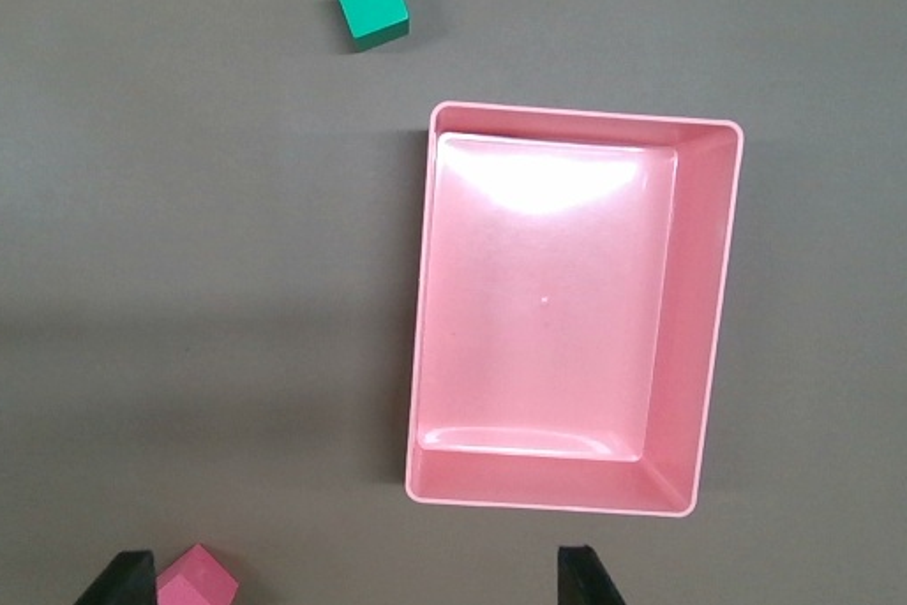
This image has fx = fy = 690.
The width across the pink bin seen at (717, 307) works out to 25.8 cm.
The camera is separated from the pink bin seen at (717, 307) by 54.5 cm.
